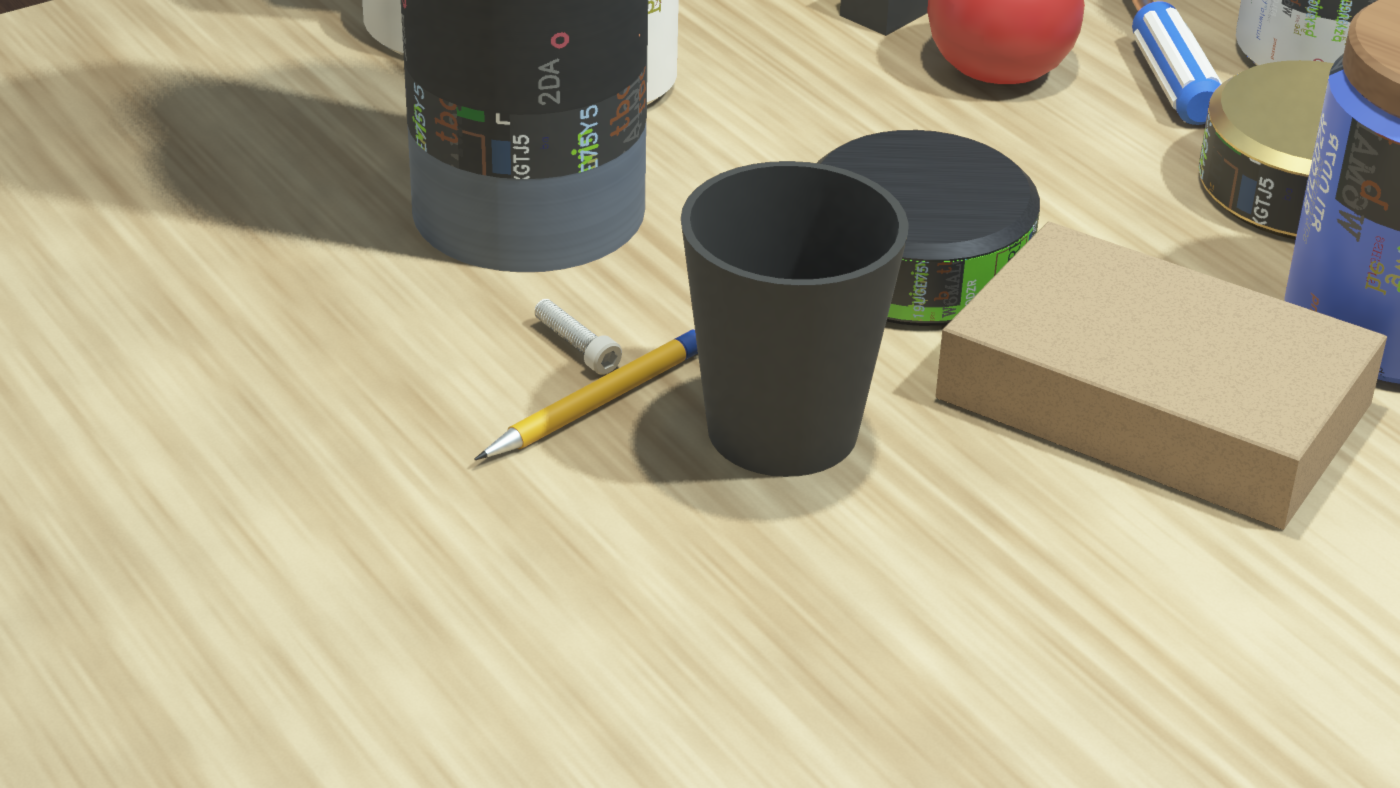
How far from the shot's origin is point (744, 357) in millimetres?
777

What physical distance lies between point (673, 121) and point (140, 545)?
31.3 cm

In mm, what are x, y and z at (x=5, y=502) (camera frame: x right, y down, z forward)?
(-222, 35, 789)

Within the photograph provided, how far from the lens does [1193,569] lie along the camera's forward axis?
77.8cm

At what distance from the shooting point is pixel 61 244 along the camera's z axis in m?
0.91

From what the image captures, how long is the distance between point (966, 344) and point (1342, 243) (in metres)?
0.13

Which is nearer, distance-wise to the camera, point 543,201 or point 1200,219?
point 543,201

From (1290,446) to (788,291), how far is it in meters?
0.17

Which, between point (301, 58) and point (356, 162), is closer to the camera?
point (356, 162)

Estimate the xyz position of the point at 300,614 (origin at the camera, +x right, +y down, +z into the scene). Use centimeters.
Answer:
(-12.1, 6.7, 75.1)

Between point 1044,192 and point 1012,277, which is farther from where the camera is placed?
point 1044,192

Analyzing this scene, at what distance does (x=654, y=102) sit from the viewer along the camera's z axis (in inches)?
39.42

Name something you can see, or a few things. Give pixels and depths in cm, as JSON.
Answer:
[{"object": "box", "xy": [1161, 371], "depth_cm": 81.1}, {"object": "bolt", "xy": [580, 337], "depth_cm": 85.4}]

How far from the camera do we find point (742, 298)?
2.495 feet

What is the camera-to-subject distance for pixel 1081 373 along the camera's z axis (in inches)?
31.85

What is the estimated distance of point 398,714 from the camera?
0.72 meters

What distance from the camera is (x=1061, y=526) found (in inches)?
31.21

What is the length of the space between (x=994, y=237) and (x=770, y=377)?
128mm
